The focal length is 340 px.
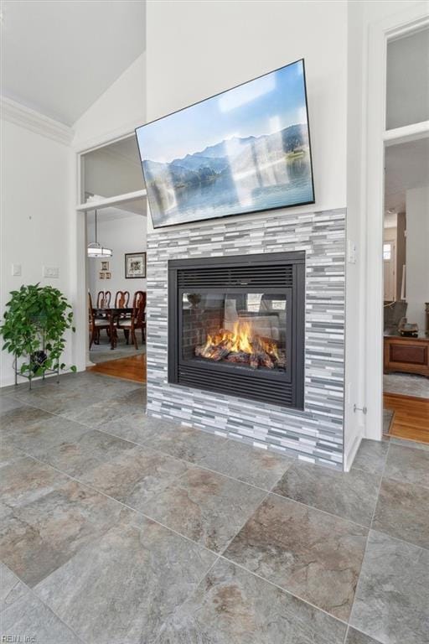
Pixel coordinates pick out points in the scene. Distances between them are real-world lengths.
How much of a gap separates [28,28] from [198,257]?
2730 millimetres

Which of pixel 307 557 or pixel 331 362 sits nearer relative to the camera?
pixel 307 557

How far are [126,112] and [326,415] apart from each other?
354 centimetres

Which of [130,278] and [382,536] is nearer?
[382,536]

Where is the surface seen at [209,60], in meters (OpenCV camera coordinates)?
(-0.03, -1.70, 2.20)

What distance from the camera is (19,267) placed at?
3.54 metres

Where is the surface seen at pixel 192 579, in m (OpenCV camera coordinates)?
(-0.07, 0.83, 1.09)

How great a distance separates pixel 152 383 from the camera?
2.60 meters

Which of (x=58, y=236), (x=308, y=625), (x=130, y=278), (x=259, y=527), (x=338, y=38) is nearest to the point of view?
(x=308, y=625)

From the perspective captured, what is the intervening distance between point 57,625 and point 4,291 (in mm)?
3219

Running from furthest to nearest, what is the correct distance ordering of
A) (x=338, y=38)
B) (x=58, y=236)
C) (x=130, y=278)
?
(x=130, y=278)
(x=58, y=236)
(x=338, y=38)

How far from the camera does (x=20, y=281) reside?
3.56m

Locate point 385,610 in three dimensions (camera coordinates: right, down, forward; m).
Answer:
(0.50, 0.85, 0.99)

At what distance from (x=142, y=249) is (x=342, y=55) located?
661 cm

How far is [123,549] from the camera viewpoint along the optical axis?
1.22 meters

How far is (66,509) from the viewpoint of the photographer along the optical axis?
1.45m

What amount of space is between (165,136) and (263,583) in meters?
2.37

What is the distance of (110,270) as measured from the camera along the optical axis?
8469 millimetres

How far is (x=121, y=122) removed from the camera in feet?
11.7

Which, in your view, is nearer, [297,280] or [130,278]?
[297,280]

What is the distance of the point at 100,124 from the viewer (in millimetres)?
3734

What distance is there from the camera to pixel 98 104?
3.74 metres

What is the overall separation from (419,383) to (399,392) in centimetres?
50
